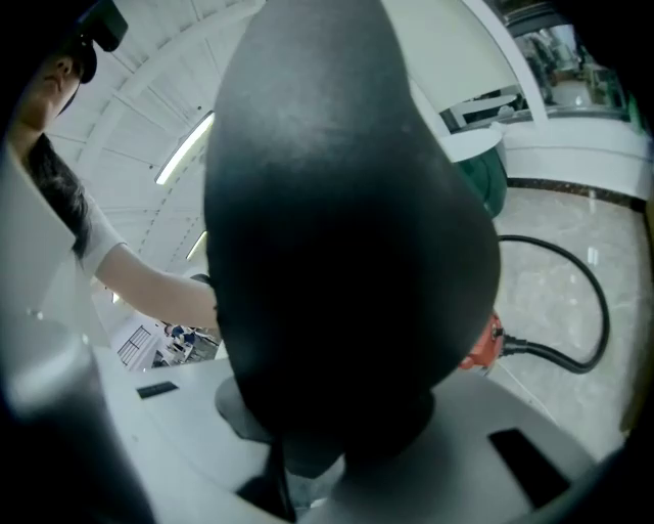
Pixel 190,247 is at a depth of 11 ft.
